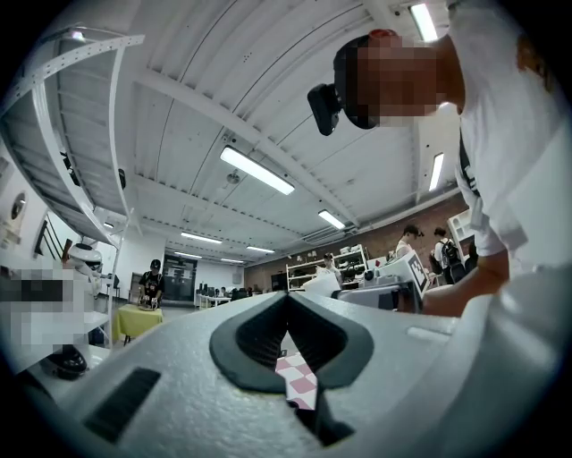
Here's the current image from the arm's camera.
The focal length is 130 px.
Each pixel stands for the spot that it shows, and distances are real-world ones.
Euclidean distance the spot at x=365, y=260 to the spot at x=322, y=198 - 2.34 metres
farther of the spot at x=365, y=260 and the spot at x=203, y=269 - the spot at x=203, y=269
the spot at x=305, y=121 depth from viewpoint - 1.49 metres
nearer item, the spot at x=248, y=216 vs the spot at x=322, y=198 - the spot at x=322, y=198
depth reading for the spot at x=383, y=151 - 1.86 metres
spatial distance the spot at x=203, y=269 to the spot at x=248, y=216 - 2.97 metres
